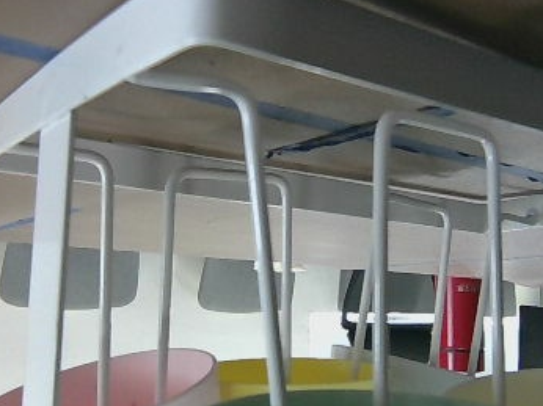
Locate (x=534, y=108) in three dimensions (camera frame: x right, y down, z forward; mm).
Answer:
(59, -21, 162)

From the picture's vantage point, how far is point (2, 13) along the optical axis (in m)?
0.14

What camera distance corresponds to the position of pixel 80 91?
0.15 metres

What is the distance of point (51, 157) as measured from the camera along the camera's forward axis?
0.17 m

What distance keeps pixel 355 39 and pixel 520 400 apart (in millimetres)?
134

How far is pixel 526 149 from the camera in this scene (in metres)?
0.24

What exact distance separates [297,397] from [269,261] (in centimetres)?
3.5

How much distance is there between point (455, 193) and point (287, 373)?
0.411ft

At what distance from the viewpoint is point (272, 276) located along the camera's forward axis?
0.15 meters

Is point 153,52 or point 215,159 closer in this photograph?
point 153,52

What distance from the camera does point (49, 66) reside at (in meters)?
0.17

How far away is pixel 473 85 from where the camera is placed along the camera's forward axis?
0.15 m

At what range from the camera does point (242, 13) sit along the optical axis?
0.12 metres

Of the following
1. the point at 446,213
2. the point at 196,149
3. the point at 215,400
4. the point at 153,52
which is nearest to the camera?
the point at 153,52

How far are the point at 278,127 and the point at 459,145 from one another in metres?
0.06

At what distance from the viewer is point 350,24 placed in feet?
0.43

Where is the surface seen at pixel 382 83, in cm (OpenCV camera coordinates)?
(2.0, -2.2, 13.5)

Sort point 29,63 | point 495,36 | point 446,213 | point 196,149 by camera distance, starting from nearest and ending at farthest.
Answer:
point 495,36
point 29,63
point 196,149
point 446,213

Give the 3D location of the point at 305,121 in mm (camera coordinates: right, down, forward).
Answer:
(10, -24, 213)

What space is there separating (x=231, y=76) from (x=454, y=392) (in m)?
0.11

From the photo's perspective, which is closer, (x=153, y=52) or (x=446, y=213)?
(x=153, y=52)

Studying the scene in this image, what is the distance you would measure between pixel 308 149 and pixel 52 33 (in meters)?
0.11
